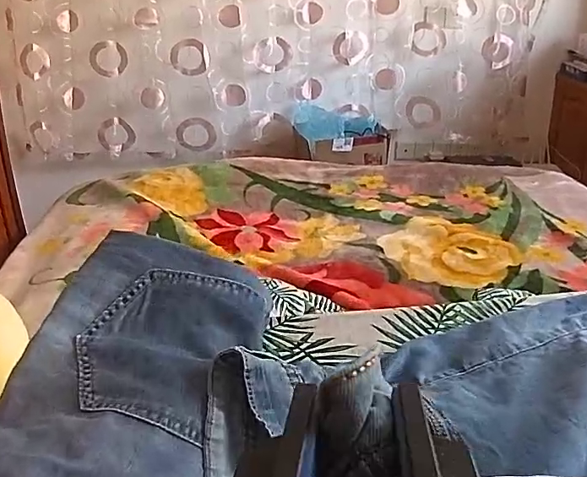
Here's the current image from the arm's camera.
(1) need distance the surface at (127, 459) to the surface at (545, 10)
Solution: Straight line: 2.18 metres.
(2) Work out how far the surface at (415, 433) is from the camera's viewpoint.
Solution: Somewhere near 0.09 metres.
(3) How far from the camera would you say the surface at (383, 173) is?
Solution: Roughly 1.36 metres.
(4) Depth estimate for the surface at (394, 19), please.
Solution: Somewhere near 1.82 metres.
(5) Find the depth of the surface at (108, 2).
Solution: Around 1.70 metres.
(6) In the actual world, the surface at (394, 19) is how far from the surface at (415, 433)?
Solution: It's about 1.97 metres.
